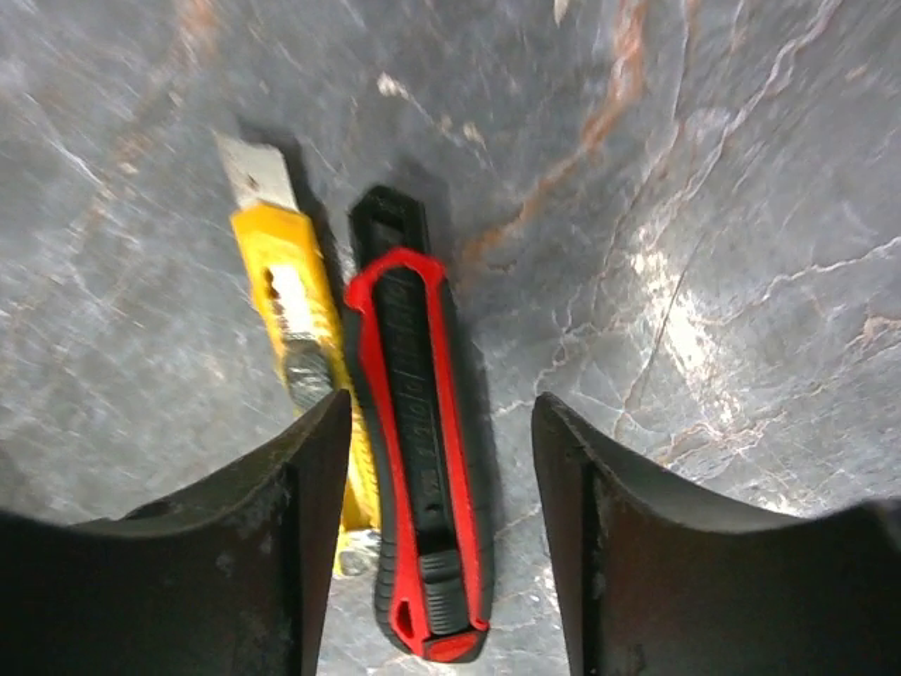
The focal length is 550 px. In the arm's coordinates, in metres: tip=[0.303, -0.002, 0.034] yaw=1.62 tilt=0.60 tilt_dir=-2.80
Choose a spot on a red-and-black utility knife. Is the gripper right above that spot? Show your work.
Red-and-black utility knife: at (421, 452)
Going straight down, the gripper lands at: (444, 396)
Gap right in the image: about -0.007 m
Gap up in the image: about -0.017 m
Image right, in the arm's axes = (cos(yaw), sin(yaw)) = (cos(1.62), sin(1.62)) = (-0.049, 0.999)
Image up, in the arm's axes = (-sin(yaw), cos(yaw)) = (-0.999, -0.049)
Move = gap right * image right + gap up * image up = -0.007 * (-0.049, 0.999) + (-0.017) * (-0.999, -0.049) = (0.017, -0.006) m
New position = tip + move = (0.303, -0.002) + (0.017, -0.006) = (0.320, -0.008) m
Distance to move = sqrt(0.017^2 + (-0.006)^2) = 0.018 m
Lined up (within 0.02 m)? 0.018 < 0.02, so yes
